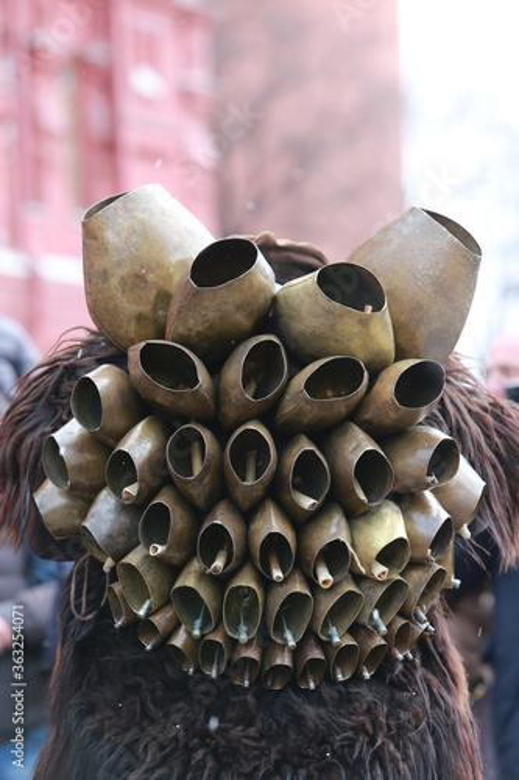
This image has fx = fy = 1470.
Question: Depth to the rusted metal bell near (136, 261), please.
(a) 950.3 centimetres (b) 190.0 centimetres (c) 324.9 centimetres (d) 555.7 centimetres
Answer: (b)

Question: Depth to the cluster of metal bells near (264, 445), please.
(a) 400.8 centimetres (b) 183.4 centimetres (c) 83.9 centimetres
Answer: (b)

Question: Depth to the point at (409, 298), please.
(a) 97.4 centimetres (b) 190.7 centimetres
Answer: (b)

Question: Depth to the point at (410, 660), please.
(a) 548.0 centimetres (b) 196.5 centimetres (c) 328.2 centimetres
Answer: (b)

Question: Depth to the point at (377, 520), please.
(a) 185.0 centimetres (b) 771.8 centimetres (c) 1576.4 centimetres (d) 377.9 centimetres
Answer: (a)

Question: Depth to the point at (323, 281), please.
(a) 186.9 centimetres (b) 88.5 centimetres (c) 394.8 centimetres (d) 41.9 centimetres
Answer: (a)

